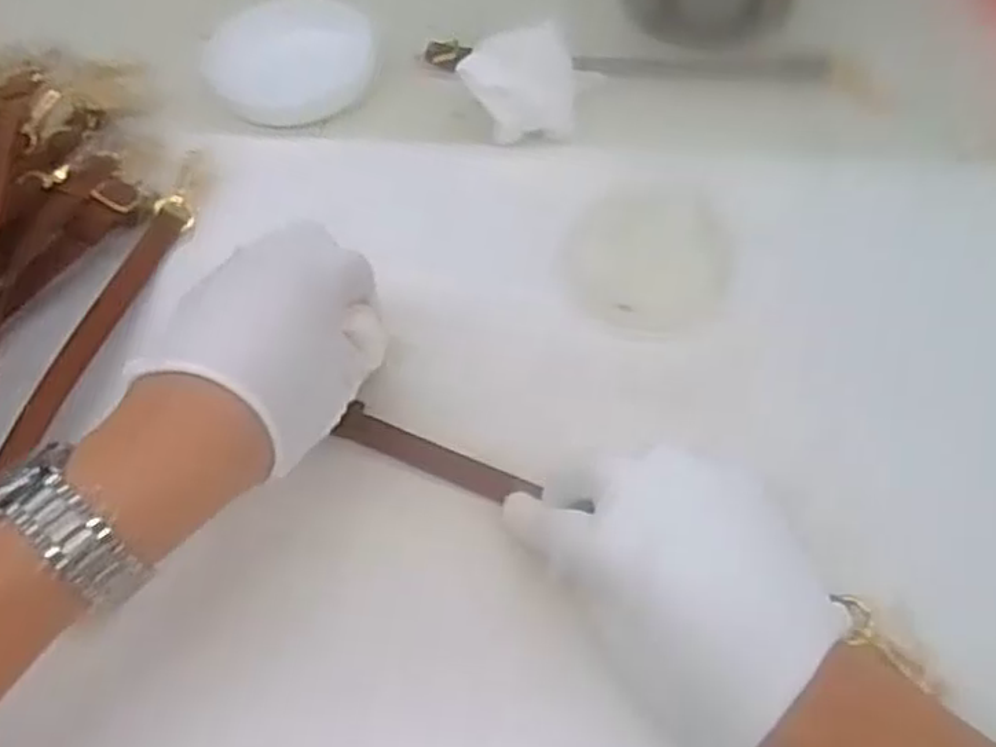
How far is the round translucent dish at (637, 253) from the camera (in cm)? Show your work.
Opposite edges: (561, 262), (733, 262)
Physical size ≈ 10.3 cm
Size in the image = 733 − 561 = 172 px
Focal length ≈ 860 px
Distance = focal length × physical size / size in the image = 860 × 10.3 / 172 = 51.5 cm
